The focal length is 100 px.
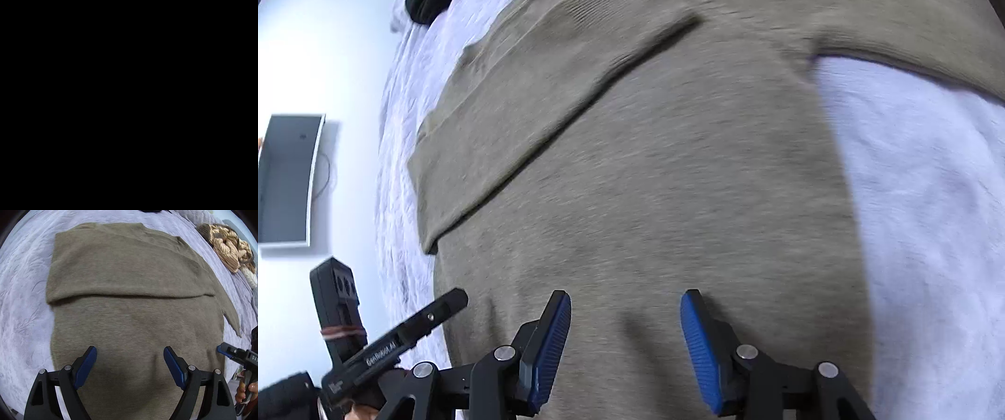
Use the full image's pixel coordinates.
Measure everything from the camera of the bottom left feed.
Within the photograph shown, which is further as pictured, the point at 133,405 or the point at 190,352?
the point at 190,352

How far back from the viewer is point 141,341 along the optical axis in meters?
0.130

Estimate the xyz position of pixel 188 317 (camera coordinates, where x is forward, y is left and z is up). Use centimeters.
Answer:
(16.3, -10.9, 0.3)

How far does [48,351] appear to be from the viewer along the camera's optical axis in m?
0.100

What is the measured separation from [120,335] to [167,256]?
0.192 m

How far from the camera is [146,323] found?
13.6cm

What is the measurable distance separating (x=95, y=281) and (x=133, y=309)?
65 mm

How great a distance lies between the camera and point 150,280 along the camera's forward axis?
5.89 inches

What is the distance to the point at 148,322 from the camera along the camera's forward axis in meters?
0.138

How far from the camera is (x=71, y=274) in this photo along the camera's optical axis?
11.4 centimetres

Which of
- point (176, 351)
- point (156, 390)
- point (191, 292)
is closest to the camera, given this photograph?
point (156, 390)

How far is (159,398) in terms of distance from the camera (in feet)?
0.396

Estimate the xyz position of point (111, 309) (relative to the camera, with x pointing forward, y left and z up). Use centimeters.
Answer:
(12.5, 2.3, 1.2)

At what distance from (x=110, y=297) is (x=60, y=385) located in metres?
0.114

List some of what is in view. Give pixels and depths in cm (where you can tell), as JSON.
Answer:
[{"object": "olive-brown knit sweater", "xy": [132, 320], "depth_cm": 13.1}, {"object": "tan striped garment", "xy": [230, 248]}, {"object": "lavender bedspread", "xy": [24, 291]}]

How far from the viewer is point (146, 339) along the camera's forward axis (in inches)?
5.21

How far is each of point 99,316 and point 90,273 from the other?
63mm

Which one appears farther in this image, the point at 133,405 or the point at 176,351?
the point at 176,351
